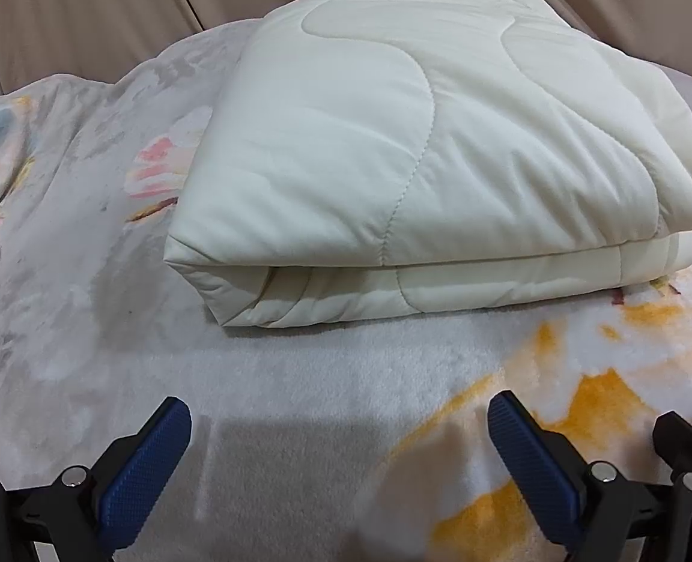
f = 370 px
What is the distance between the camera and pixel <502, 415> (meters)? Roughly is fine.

approximately 0.10 meters

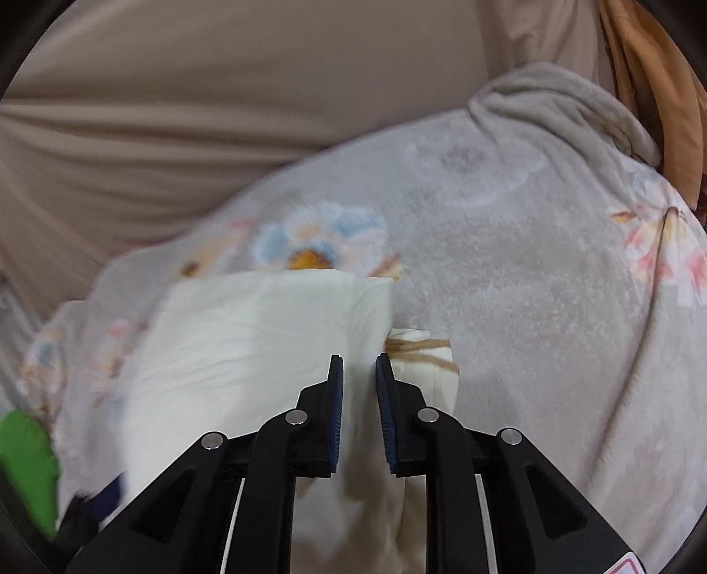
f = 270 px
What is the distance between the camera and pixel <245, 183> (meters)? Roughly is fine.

approximately 0.45 meters

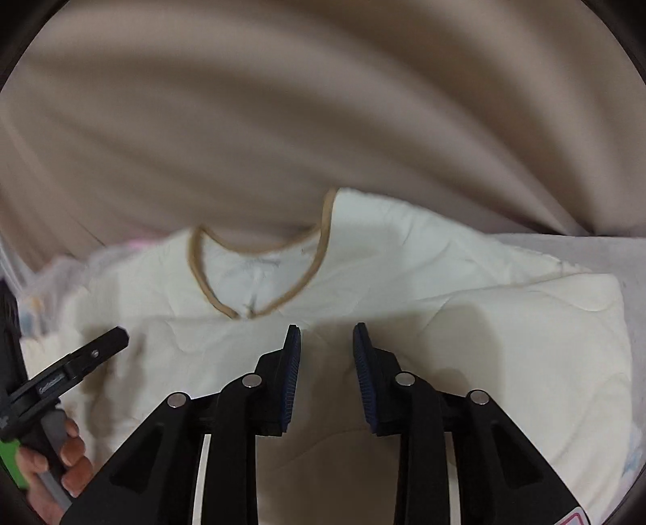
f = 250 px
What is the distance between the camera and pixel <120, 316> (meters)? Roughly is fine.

approximately 0.21 meters

